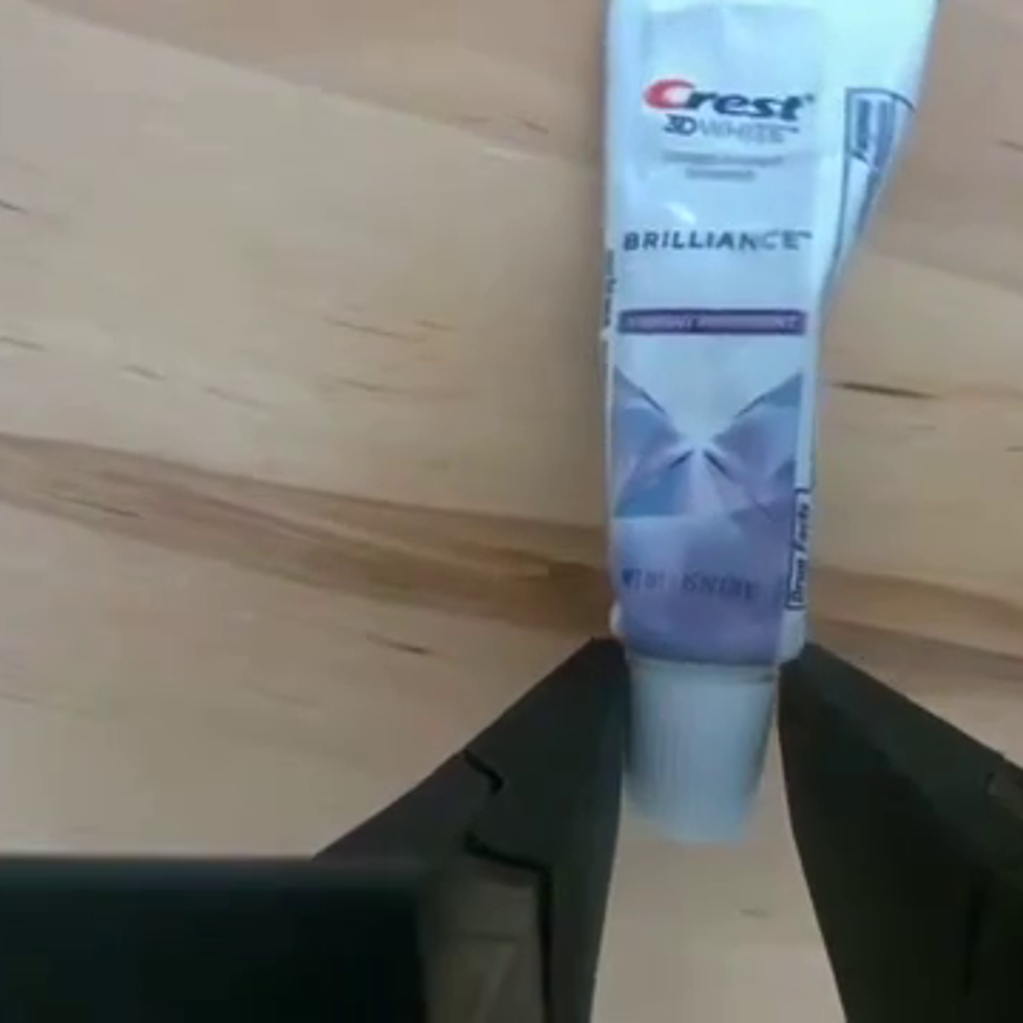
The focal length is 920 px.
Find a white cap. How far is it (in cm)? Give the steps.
Location: (700, 726)
Edges: (689, 840), (702, 667)
Apparent span = sqrt((702 - 689)^2 + (840 - 667)^2) = 173 px
Actual span: about 2.1 cm
Depth = focal length * actual span / apparent span = 920 * 2.1 / 173 = 11.2 cm
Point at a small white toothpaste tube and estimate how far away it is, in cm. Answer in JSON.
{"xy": [762, 86], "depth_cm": 9.6}
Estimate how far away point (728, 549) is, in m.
0.10
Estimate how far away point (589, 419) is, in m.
0.11
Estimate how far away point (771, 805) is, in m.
0.12
